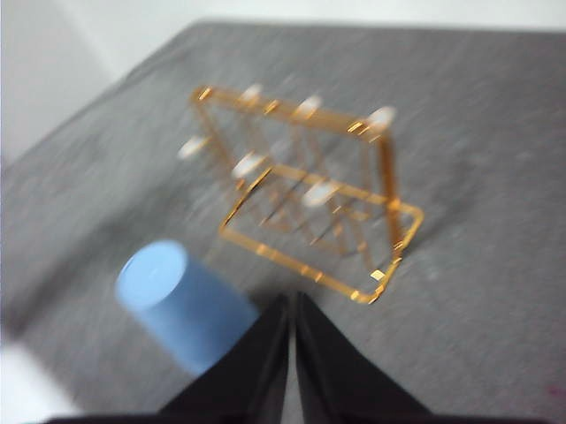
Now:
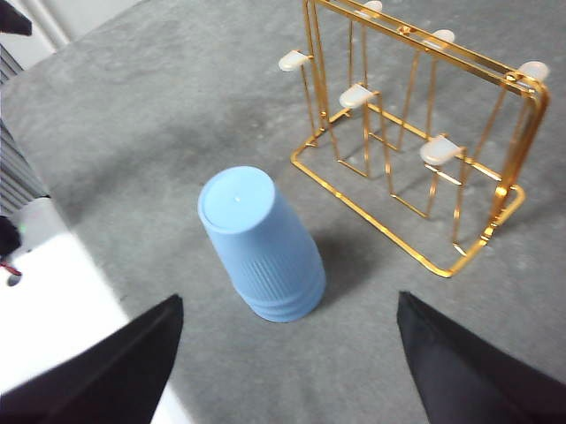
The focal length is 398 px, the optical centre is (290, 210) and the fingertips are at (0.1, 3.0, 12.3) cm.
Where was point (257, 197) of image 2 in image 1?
[171, 266]
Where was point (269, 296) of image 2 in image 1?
[207, 359]
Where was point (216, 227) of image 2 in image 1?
[137, 302]
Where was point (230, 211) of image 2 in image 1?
[148, 285]
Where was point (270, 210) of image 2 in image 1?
[183, 275]
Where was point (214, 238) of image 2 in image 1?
[139, 314]
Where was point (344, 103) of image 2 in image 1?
[238, 174]
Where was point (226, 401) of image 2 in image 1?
out of view
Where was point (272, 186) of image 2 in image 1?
[185, 254]
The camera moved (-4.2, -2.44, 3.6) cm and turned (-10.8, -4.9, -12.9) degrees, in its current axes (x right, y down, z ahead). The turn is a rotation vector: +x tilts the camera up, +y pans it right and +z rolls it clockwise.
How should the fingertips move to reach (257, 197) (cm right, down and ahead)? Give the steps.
In image 1: (171, 266)
Lens distortion: small
Corrected for the turn = (171, 266) rotated by (10.8, 4.9, 12.9) degrees = (206, 167)
Parallax in x = 206 - 257 = -51 px
Pixels from centre = 206 - 290 = -84 px
Depth = (focal length * move right - pixels from centre * move ahead) / parallax = (398 * (-4.2) - (-84) * 3.6) / (-51) = (-1671.6 - (-302.4)) / (-51) = -1369.2 / (-51) = 26.8 cm
Right of the camera = (x - centre x) * depth / focal length = (257 - 290) * 26.8 / 398 = -2.2 cm
Down from the camera = (y - centre y) * depth / focal length = (197 - 210) * 26.8 / 398 = -0.9 cm
From the fingertips = (right, down, depth) - fingertips = (-2.2, -0.9, 26.8) - (0.1, 3.0, 12.3) = (-2.3, -3.9, 14.5) cm
Between the fingers? no
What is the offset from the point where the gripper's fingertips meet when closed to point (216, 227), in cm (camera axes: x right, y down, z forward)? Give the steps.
In image 1: (137, 302)
Lens distortion: small
Corrected for the turn = (137, 302) rotated by (10.8, 4.9, 12.9) degrees = (169, 194)
Parallax in x = 169 - 216 = -47 px
Pixels from centre = 169 - 290 = -121 px
Depth = (focal length * move right - pixels from centre * move ahead) / parallax = (398 * (-4.2) - (-121) * 3.6) / (-47) = (-1671.6 - (-435.6)) / (-47) = -1236 / (-47) = 26.3 cm
Right of the camera = (x - centre x) * depth / focal length = (216 - 290) * 26.3 / 398 = -4.9 cm
Down from the camera = (y - centre y) * depth / focal length = (227 - 210) * 26.3 / 398 = 1.1 cm
From the fingertips = (right, down, depth) - fingertips = (-4.9, 1.1, 26.3) - (0.1, 3.0, 12.3) = (-5.0, -1.9, 14.0) cm
Between the fingers? no
